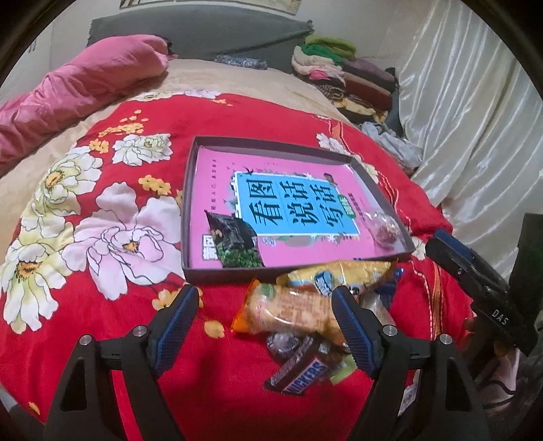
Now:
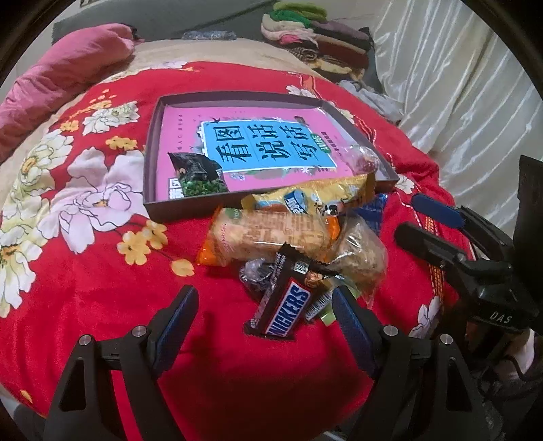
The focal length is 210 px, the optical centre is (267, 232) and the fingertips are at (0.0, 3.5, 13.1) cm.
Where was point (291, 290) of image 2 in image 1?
[313, 364]
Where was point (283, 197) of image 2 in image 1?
[313, 278]
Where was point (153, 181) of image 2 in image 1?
[187, 237]
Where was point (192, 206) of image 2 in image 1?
[229, 277]
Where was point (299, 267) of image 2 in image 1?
[323, 348]
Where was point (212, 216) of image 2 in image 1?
[248, 288]
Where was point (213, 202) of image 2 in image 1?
[249, 275]
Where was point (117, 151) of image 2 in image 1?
[150, 193]
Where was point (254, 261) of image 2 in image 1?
[283, 335]
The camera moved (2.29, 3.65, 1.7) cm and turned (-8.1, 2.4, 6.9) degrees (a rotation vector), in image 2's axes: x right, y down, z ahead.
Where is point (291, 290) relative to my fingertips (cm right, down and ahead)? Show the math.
Match in image 1: (313, 364)
Lens distortion: too large to triangulate
Depth ≈ 12.2 cm
Right of the camera = (x - centre x) · depth / focal length = (291 - 267) · 12.2 / 210 = 1.4 cm
Down from the camera = (y - centre y) · depth / focal length = (290 - 232) · 12.2 / 210 = 3.4 cm
From the fingertips = (right, down, depth) - fingertips = (1.4, 3.4, 12.2) - (0.0, 3.5, 13.1) = (1.4, -0.1, -0.9) cm
Between the fingers? yes
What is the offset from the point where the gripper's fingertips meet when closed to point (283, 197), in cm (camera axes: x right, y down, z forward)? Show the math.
Match in image 1: (313, 278)
Lens distortion: small
With the camera's turn undone = (313, 278) rotated by (8.1, -2.4, -6.9) degrees = (306, 242)
Shift in y = 242 - 197 = 45 px
Pixels from centre = 242 - 232 = 10 px
Depth = (focal length · move down - pixels from centre · move ahead) / shift = (210 · 3.65 - 10 · 1.7) / 45 = (766.5 - 17) / 45 = 749.5 / 45 = 16.7 cm
Right of the camera = (x - centre x) · depth / focal length = (283 - 267) · 16.7 / 210 = 1.3 cm
Down from the camera = (y - centre y) · depth / focal length = (197 - 232) · 16.7 / 210 = -2.8 cm
From the fingertips = (right, down, depth) - fingertips = (1.3, -2.8, 16.7) - (0.0, 3.5, 13.1) = (1.3, -6.3, 3.6) cm
Between the fingers? no
